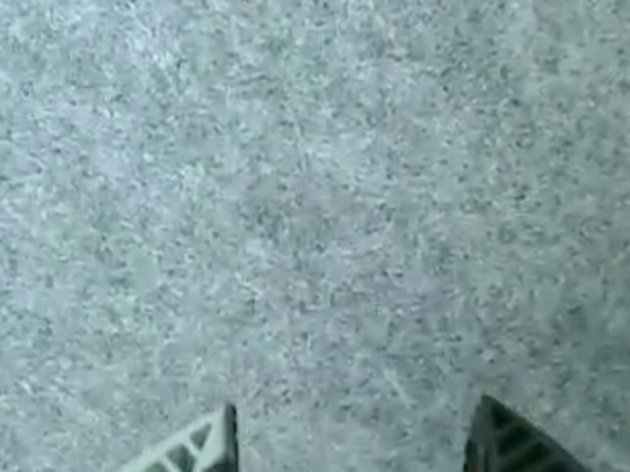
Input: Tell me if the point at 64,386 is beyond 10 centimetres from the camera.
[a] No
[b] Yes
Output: b
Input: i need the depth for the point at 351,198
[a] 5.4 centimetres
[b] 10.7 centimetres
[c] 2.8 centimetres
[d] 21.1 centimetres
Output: d
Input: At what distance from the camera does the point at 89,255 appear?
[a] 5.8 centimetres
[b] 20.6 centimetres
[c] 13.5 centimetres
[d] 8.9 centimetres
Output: b
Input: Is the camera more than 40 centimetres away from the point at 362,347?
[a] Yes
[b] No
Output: b
